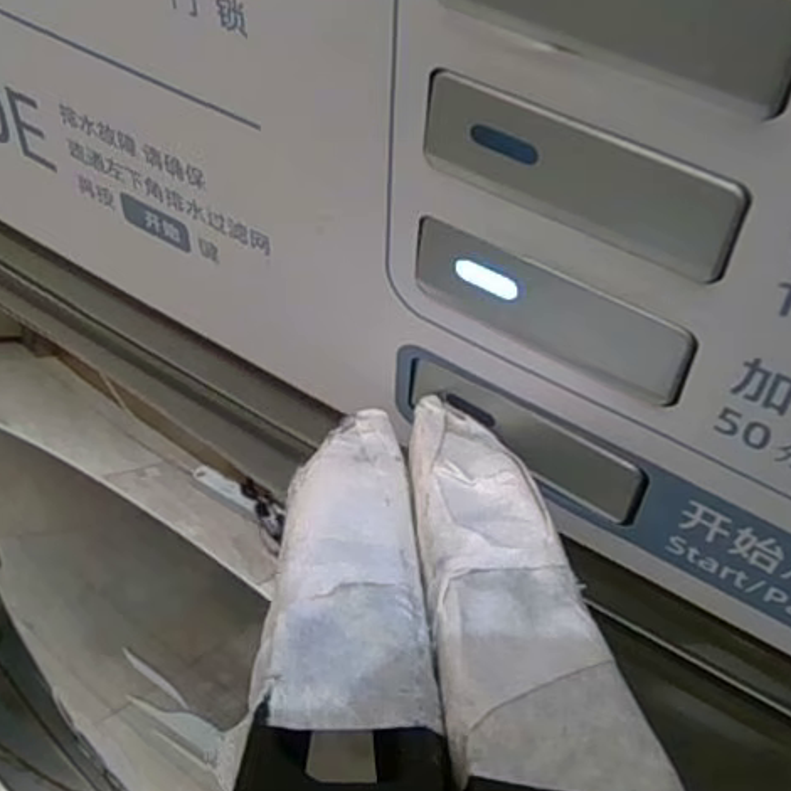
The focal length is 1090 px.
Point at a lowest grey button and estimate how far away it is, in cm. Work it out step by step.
Position in the image: (557, 165)
Opposite edges: (428, 117), (731, 238)
Size in pixels = √((731 - 428)² + (238 - 117)²) = 326 px
True size ≈ 3.3 cm
Depth = focal length · true size / size in pixels = 1090 · 3.3 / 326 = 11.0 cm
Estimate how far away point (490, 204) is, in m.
0.115
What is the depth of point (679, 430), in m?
0.117
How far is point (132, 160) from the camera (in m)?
0.147
